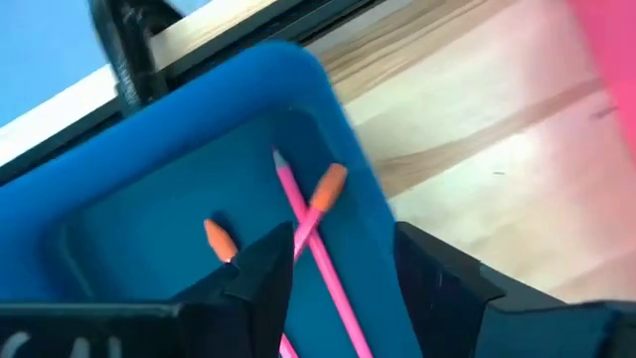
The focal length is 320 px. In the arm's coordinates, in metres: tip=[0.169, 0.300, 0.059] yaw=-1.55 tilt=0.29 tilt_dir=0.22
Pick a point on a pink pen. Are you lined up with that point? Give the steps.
Pink pen: at (283, 170)
Spot straight below the gripper: (346, 209)
Offset right in the picture ~ -0.035 m
Offset up in the picture ~ 0.022 m
Picture right, in the arm's axes = (cos(yaw), sin(yaw)) = (cos(-1.55), sin(-1.55)) = (0.021, -1.000)
Picture up, in the arm's axes = (-sin(yaw), cos(yaw)) = (1.000, 0.021)
Move = offset right * picture right + offset up * picture up = -0.035 * (0.021, -1.000) + 0.022 * (1.000, 0.021) = (0.021, 0.035) m
Goal = tip + move = (0.169, 0.300) + (0.021, 0.035) = (0.190, 0.335) m
Distance to move = sqrt(0.021**2 + 0.035**2) = 0.041 m
Lined up (within 0.02 m)? 0.041 >= 0.02, so no
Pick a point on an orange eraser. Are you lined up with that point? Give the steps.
Orange eraser: at (330, 185)
Spot straight below the gripper: (346, 209)
Offset right in the picture ~ -0.009 m
Offset up in the picture ~ 0.014 m
Picture right, in the arm's axes = (cos(yaw), sin(yaw)) = (cos(-1.55), sin(-1.55)) = (0.021, -1.000)
Picture up, in the arm's axes = (-sin(yaw), cos(yaw)) = (1.000, 0.021)
Move = offset right * picture right + offset up * picture up = -0.009 * (0.021, -1.000) + 0.014 * (1.000, 0.021) = (0.014, 0.009) m
Goal = tip + move = (0.169, 0.300) + (0.014, 0.009) = (0.183, 0.309) m
Distance to move = sqrt(0.014**2 + 0.009**2) = 0.017 m
Lined up (within 0.02 m)? 0.017 < 0.02, so yes
